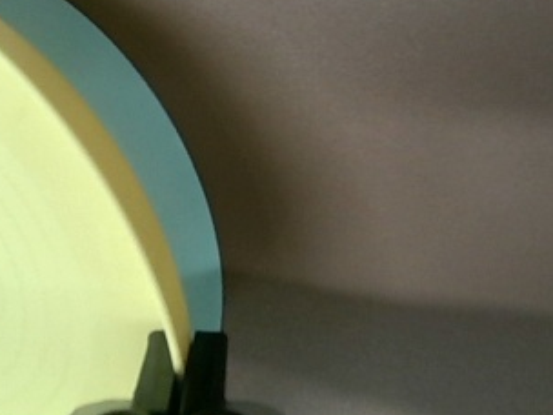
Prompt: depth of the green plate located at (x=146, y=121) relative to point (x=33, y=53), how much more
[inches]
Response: The green plate located at (x=146, y=121) sits 1.4 inches further back.

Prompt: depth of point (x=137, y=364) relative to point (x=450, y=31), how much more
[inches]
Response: Point (x=137, y=364) sits 1.1 inches further back.

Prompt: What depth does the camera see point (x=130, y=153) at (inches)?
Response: I'd say 6.5 inches.

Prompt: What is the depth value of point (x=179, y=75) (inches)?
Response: It's about 6.7 inches away.

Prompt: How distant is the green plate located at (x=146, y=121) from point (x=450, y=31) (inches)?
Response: Roughly 2.9 inches.

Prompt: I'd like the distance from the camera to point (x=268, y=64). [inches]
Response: I'd estimate 6.4 inches.

